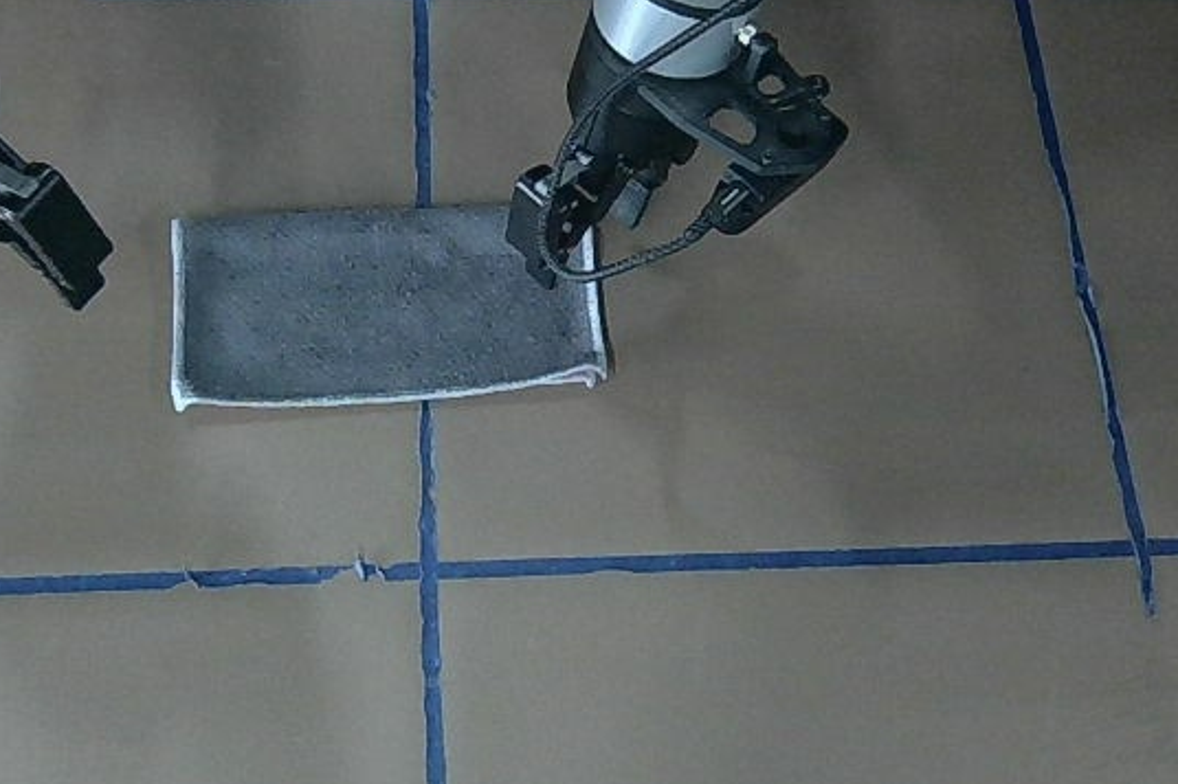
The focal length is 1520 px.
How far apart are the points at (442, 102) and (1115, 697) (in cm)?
52.8
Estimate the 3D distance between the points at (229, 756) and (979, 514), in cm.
43.2
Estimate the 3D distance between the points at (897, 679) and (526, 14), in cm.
48.0
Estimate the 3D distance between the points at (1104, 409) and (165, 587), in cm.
54.8
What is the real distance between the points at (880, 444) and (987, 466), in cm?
6.3
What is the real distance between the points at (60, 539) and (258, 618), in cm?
12.1
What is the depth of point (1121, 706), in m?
0.82
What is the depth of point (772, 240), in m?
0.93
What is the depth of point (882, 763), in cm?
80.3
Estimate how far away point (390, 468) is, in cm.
85.8
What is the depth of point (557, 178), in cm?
75.5
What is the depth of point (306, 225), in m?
0.90
